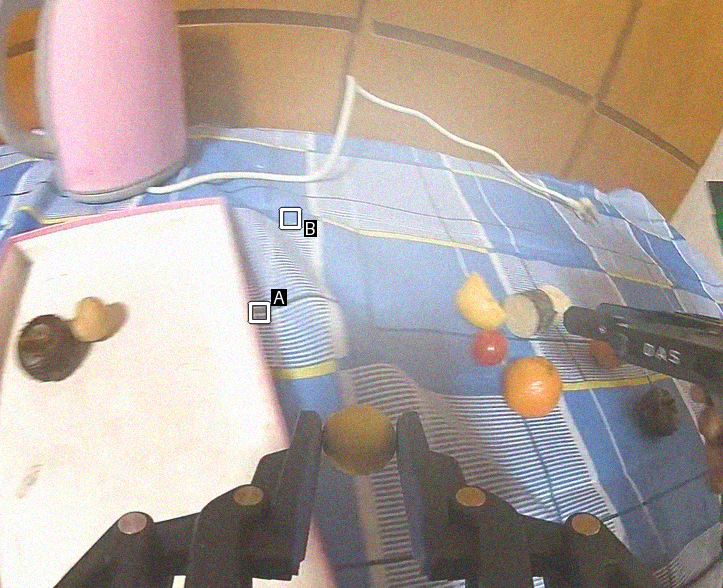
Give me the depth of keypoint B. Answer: 31.4 centimetres
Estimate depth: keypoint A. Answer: 24.0 centimetres
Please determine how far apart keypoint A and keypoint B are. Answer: 10.5 centimetres
